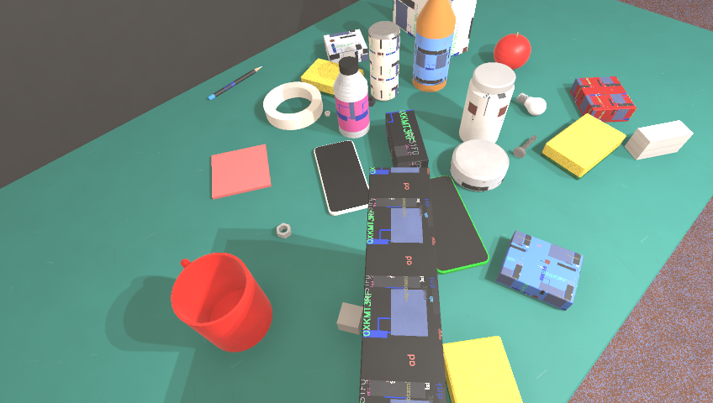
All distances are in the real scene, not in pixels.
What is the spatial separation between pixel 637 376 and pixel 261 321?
1117 mm

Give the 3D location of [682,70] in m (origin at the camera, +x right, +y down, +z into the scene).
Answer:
(0.622, -0.249, 0.718)

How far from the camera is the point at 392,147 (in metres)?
0.605

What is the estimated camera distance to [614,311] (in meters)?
0.464

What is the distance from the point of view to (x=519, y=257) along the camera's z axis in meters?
0.487

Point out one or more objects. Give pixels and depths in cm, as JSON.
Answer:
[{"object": "tile", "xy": [240, 171], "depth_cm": 63.2}, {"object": "box", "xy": [541, 269], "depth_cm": 47.5}]

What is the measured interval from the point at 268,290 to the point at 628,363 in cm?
109.3

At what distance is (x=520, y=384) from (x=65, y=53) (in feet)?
2.848

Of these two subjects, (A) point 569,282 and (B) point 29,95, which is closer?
(A) point 569,282

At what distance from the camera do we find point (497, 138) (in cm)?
62.9

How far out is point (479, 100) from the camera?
558 mm

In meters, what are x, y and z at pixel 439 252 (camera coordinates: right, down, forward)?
(0.114, 0.070, 0.518)

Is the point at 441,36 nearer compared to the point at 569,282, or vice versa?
the point at 569,282

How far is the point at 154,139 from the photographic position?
0.701m

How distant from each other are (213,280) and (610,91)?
0.709 m

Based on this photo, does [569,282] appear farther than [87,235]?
No

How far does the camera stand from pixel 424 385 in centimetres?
24.7

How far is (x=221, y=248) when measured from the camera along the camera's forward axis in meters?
0.553
